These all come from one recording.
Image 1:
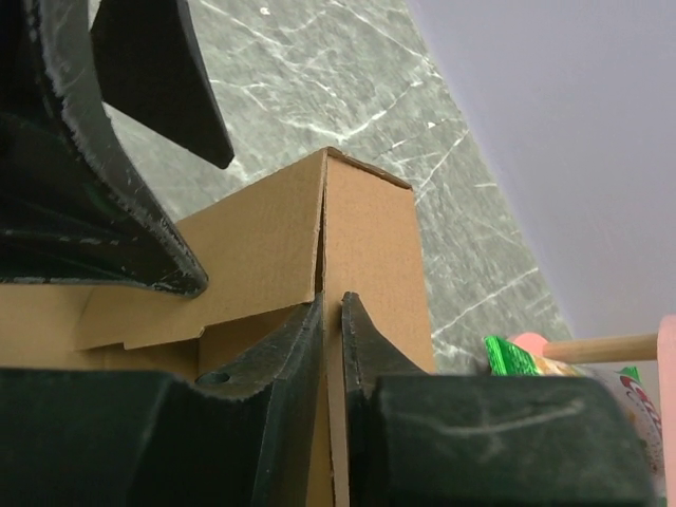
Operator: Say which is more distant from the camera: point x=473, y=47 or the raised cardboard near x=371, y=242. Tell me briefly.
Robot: Farther: point x=473, y=47
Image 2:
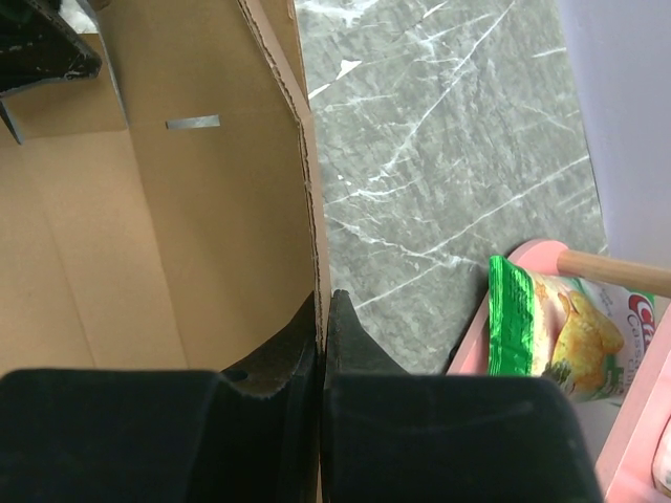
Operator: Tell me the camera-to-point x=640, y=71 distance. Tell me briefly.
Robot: I'd estimate 460 millimetres.
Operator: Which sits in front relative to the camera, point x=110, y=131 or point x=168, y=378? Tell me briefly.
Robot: Point x=168, y=378 is closest.
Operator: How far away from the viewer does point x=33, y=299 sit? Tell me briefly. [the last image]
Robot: Estimated at 246 millimetres.
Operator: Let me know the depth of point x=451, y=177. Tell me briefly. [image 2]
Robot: It's about 428 millimetres away.
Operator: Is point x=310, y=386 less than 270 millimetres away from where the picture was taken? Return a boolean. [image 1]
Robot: true
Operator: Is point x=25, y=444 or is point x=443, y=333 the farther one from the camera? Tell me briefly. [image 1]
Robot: Point x=443, y=333, it's more distant.
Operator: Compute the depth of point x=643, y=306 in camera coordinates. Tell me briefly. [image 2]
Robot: Depth: 488 millimetres.
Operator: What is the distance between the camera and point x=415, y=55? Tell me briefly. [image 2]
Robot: Around 374 millimetres.
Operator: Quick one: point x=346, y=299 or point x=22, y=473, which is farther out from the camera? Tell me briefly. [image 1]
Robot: Point x=346, y=299 sits farther back.
